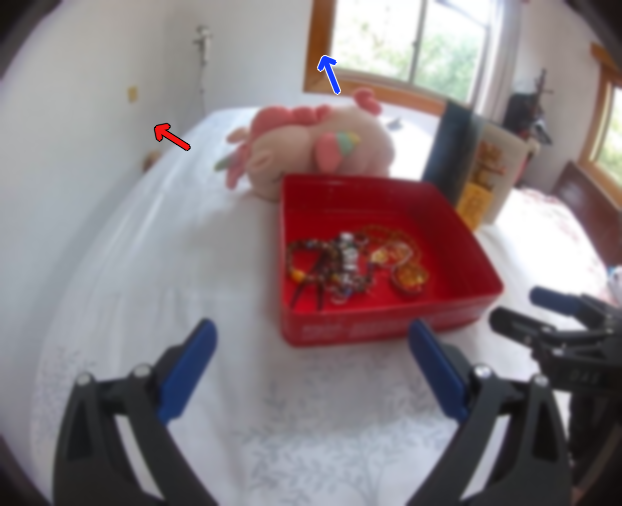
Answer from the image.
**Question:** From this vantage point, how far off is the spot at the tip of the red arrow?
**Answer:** 117.6 centimetres.

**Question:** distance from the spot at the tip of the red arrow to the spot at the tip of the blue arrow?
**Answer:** 122.7 centimetres.

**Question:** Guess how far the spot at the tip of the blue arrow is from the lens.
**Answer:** 128.9 centimetres.

